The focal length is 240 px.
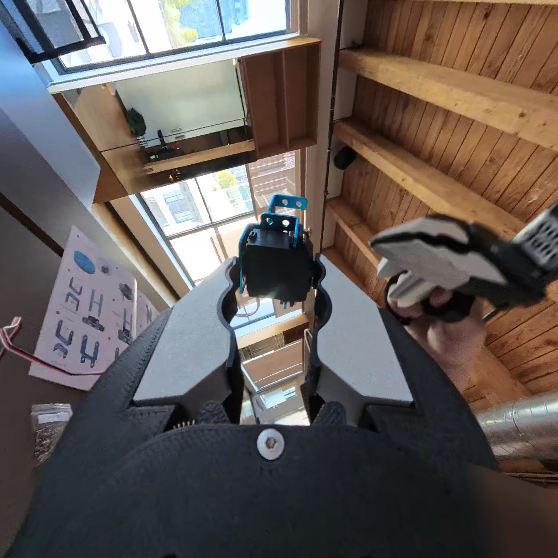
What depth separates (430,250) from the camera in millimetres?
151

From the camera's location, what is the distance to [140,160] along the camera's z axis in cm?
248.7

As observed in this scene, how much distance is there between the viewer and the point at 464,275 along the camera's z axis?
15.4 centimetres

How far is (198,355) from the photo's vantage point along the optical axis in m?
0.07

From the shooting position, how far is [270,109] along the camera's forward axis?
9.263ft

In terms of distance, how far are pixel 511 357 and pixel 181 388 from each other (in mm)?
3162

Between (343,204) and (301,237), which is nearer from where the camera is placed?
(301,237)

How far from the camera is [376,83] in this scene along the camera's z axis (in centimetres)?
269.9

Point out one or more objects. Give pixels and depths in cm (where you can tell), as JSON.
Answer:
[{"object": "red-white-black wire", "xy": [25, 353]}, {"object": "metal duct", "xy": [521, 424], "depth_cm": 161.8}]

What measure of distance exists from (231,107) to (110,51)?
1.24m

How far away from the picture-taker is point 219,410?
6.0 cm

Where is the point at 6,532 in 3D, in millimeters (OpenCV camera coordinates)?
(-230, 214, 198)

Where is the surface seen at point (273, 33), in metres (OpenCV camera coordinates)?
(-0.063, -2.684, 2.586)

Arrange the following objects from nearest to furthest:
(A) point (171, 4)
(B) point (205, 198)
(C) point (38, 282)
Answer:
(C) point (38, 282) < (A) point (171, 4) < (B) point (205, 198)

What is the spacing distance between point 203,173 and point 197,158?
0.19 m

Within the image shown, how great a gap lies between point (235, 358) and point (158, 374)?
2.2cm

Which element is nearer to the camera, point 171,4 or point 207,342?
point 207,342

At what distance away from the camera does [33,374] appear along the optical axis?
0.27 m
